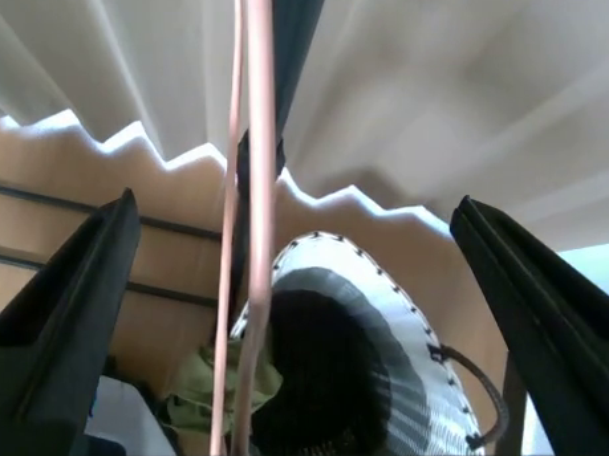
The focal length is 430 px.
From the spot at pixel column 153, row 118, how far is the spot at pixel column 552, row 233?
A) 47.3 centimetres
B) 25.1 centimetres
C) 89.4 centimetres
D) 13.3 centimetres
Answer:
C
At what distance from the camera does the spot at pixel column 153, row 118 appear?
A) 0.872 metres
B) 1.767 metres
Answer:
A
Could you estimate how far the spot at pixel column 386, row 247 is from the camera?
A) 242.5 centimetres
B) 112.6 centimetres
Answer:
B
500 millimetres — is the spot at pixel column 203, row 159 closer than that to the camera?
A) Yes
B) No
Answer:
B
